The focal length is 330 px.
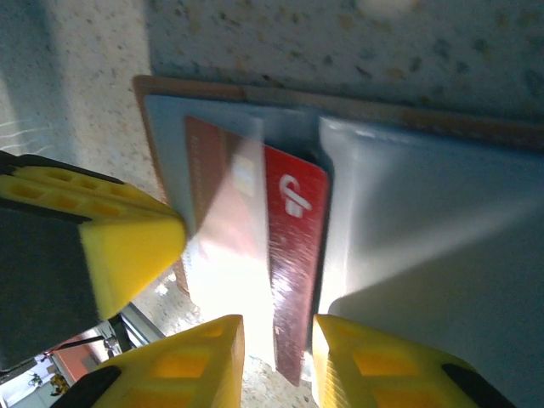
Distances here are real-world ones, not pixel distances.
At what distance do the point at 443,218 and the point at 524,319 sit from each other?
0.96 inches

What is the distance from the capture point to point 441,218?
0.218 ft

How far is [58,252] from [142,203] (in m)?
0.04

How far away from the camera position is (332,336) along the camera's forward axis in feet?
0.25

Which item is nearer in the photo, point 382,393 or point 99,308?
point 382,393

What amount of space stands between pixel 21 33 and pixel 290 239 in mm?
218

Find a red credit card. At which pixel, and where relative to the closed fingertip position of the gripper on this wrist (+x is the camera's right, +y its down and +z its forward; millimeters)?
[293, 246], offset (4, -23, 3)

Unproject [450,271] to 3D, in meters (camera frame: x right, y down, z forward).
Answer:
(0.037, 0.013, 0.069)

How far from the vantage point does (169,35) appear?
0.11m

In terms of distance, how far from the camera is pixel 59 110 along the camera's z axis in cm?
20.6

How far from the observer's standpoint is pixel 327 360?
0.07m

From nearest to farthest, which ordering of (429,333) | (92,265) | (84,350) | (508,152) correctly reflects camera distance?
(508,152) → (429,333) → (92,265) → (84,350)

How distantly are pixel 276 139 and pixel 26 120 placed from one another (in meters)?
0.28

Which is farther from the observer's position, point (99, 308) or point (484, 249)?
point (99, 308)

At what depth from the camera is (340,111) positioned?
0.244 feet

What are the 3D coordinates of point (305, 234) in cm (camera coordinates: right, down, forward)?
(0.9, 0.7, 9.1)

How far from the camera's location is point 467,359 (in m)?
0.07

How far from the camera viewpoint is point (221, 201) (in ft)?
0.36
